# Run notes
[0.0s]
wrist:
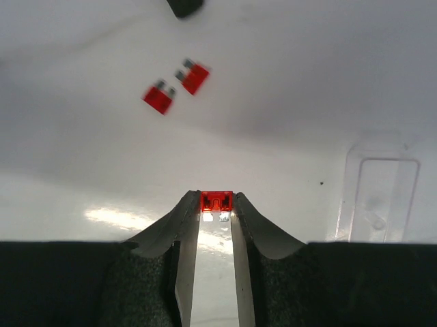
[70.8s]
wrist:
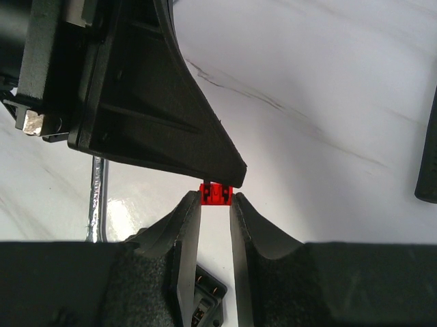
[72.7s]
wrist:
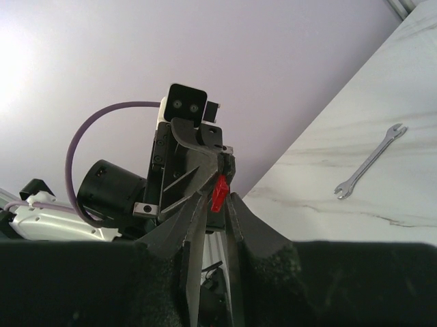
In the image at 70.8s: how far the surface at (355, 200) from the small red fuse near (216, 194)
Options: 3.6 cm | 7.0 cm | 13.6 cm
13.6 cm
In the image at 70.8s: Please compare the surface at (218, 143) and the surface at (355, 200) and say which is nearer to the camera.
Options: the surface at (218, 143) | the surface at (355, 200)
the surface at (218, 143)
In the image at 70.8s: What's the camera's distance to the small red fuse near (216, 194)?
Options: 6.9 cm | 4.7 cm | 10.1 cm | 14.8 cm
14.8 cm
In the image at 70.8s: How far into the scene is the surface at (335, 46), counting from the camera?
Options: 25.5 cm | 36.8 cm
25.5 cm
